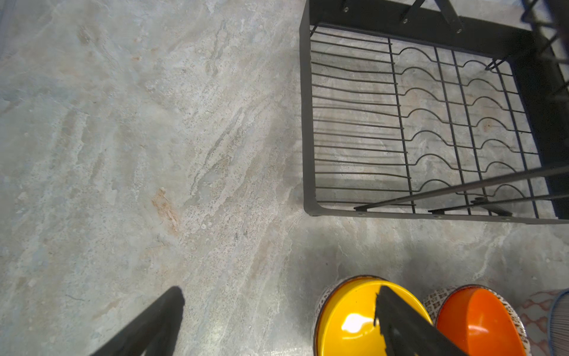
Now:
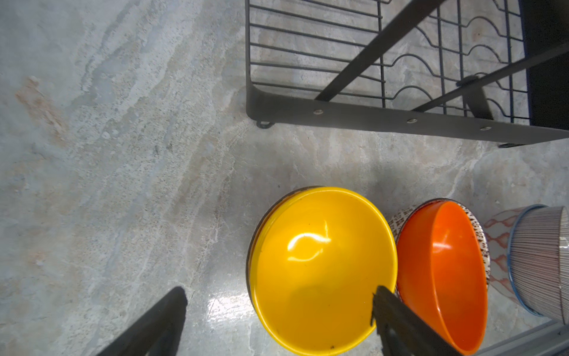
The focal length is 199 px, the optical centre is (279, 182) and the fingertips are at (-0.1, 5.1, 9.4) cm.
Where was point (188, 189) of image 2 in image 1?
[258, 267]
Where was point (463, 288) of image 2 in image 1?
out of view
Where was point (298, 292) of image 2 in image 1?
out of view
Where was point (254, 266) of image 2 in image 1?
[320, 346]
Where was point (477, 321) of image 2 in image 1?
out of view
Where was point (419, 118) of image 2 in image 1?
[445, 216]
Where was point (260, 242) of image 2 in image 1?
[323, 325]
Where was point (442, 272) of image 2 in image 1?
[483, 355]
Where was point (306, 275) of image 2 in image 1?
[356, 350]
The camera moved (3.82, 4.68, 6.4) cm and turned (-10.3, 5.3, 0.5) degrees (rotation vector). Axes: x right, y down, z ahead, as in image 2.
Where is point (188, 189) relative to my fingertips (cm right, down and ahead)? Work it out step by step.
Match in image 1: (258, 267)
Lens distortion: small
Corrected for the turn = (258, 267) rotated by (10.3, -5.3, -0.5) degrees = (241, 228)
Disparity in x = 241 - 188 = 53 px
Pixels from centre = 241 - 279 = -38 px
Depth = (focal length × move right - pixels from centre × move ahead) / disparity = (199 × 3.82 - (-38) × 6.4) / 53 = (760.18 - (-243.2)) / 53 = 1003.38 / 53 = 18.9 cm
Right of the camera = (x - centre x) × depth / focal length = (188 - 279) × 18.9 / 199 = -8.6 cm
Down from the camera = (y - centre y) × depth / focal length = (189 - 182) × 18.9 / 199 = 0.7 cm
From the fingertips = (right, down, depth) - fingertips = (-8.6, 0.7, 18.9) - (-0.1, 5.1, 9.4) = (-8.5, -4.4, 9.5) cm
Between the fingers? no
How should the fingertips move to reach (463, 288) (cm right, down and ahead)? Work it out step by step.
Match in image 1: out of view, so can't triangulate
Depth by eye ≈ 20.4 cm
Right of the camera ≈ 18.9 cm
Down from the camera ≈ 10.2 cm
From the fingertips = (right, down, depth) - fingertips = (18.9, 10.2, 20.4) - (-0.1, 5.1, 9.4) = (19.0, 5.1, 11.0) cm
Between the fingers? no
